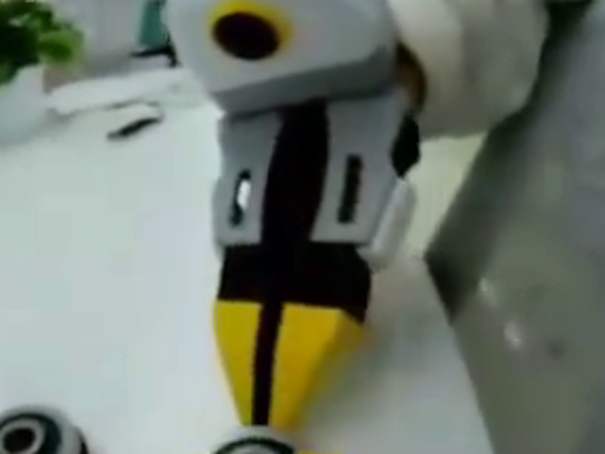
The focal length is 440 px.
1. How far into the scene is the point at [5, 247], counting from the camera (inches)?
Estimated at 11.3 in.
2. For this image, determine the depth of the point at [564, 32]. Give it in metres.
The point at [564, 32] sits about 0.215 m away.
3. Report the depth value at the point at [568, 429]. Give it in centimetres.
Looks like 16.3 cm.
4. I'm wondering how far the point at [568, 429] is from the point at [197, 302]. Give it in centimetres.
Just about 20.0 cm.
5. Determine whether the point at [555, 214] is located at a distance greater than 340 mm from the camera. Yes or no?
no
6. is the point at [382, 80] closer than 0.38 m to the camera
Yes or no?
yes
